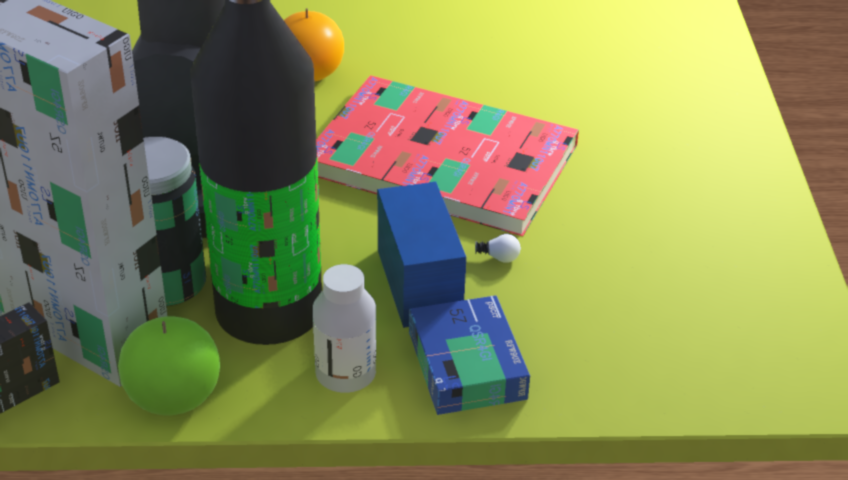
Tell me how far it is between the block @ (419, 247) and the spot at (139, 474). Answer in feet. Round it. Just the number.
4

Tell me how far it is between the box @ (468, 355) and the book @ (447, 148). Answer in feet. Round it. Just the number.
1

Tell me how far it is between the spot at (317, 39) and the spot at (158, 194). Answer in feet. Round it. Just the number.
1

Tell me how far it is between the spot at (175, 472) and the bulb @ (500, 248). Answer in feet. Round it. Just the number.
3

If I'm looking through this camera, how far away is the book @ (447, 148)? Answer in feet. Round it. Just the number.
4

